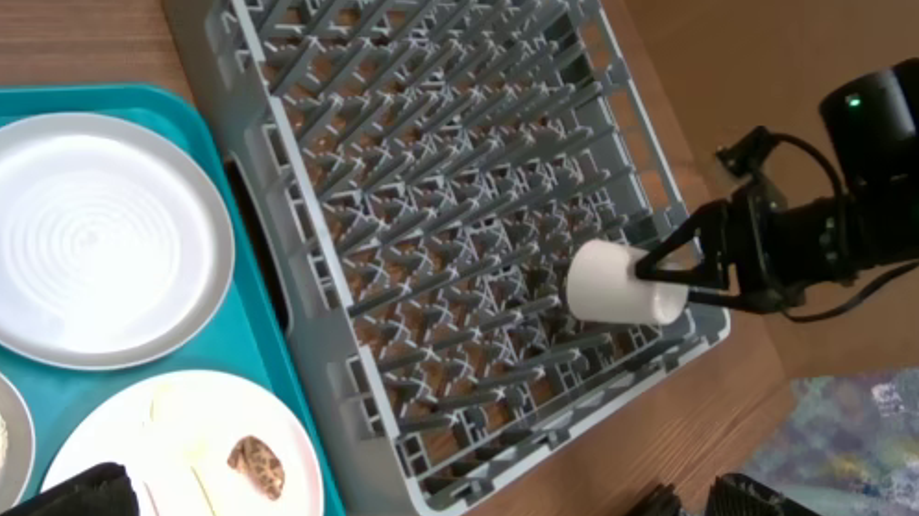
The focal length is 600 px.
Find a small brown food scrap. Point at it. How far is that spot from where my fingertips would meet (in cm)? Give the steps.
Where the fingertips would meet: at (415, 495), depth ≈ 9.5 cm
Small brown food scrap: at (254, 459), depth ≈ 43.5 cm
Forward = object depth - fingertip depth = 43.5 - 9.5 = 34.0 cm
Right of the fingertips ≈ -12.0 cm
Down from the fingertips ≈ 9.4 cm
Distance = sqrt(forward^2 + right^2 + down^2) = sqrt(34.0^2 + (-12.0)^2 + 9.4^2) = 37.3 cm
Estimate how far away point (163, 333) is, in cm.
43.4
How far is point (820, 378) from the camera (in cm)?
93.0
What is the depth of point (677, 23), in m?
0.932
